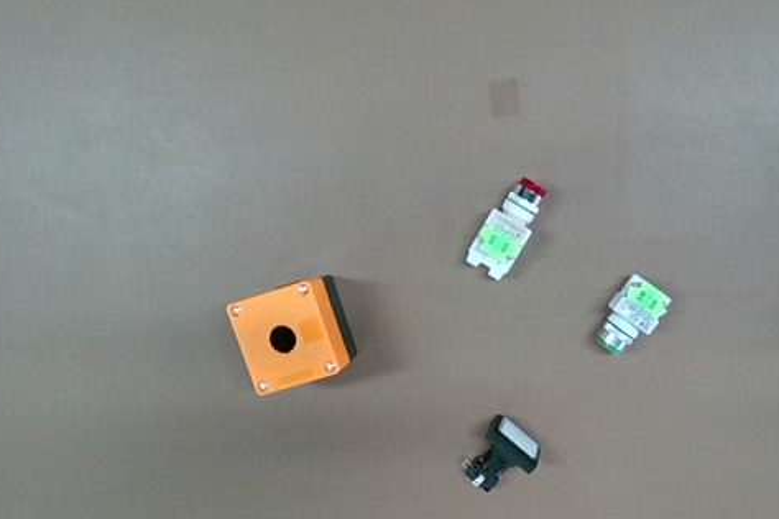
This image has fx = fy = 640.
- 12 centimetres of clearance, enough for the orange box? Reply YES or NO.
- YES
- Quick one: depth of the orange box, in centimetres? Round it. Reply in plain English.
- About 49 centimetres from the camera.
